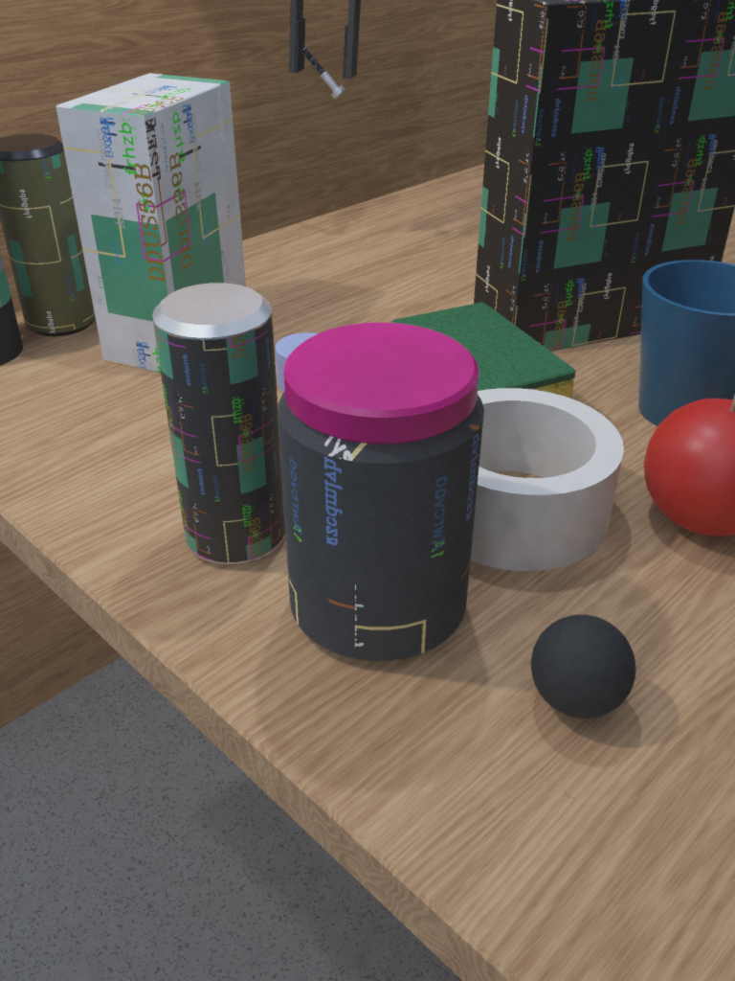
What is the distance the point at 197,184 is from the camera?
0.592m

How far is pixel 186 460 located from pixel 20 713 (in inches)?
38.10

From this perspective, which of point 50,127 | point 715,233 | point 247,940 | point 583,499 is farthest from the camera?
point 247,940

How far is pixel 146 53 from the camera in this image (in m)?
0.978

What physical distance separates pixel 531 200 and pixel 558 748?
0.362m

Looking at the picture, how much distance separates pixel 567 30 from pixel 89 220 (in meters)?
0.315

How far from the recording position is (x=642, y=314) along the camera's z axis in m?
0.552

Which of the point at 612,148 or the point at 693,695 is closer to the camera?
the point at 693,695

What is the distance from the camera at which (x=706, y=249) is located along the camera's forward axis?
658 millimetres

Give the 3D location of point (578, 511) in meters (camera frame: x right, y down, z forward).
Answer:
(0.104, 0.010, 0.444)

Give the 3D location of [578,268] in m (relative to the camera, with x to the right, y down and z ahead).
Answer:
(0.146, -0.153, 0.625)

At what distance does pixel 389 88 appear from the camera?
1250 millimetres

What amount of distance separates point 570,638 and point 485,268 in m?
0.363

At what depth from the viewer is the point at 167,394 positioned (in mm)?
412

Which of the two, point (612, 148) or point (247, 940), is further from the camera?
point (247, 940)

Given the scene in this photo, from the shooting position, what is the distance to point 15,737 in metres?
1.223

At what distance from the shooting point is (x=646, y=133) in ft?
1.921
